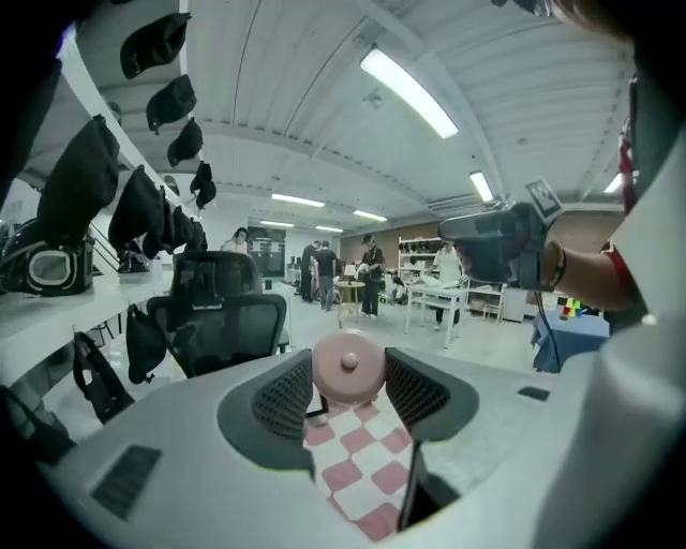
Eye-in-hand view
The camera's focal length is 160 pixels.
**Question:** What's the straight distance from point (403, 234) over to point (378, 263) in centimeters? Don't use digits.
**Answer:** Two hundred forty centimetres

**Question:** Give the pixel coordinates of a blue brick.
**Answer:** Not in frame

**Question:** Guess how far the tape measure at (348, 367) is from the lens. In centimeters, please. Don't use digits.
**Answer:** Ten centimetres

